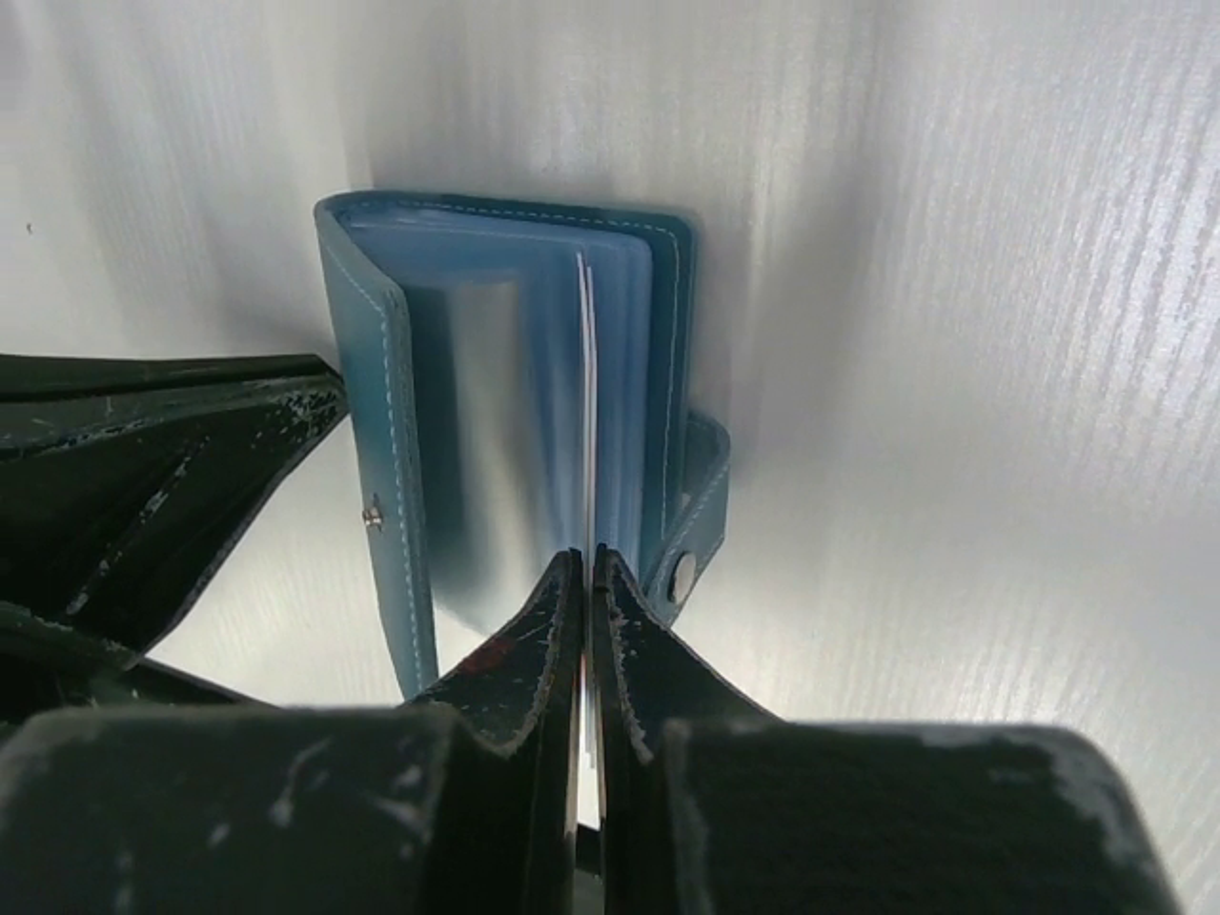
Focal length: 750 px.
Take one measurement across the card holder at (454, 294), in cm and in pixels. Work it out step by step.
Physical size ≈ 7.3 cm
Edge pixels: (357, 448), (684, 394)
Size in pixels = √((684 − 357)² + (448 − 394)²) = 331 px
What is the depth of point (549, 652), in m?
0.092
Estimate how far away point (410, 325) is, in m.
0.143
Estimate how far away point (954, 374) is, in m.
0.139
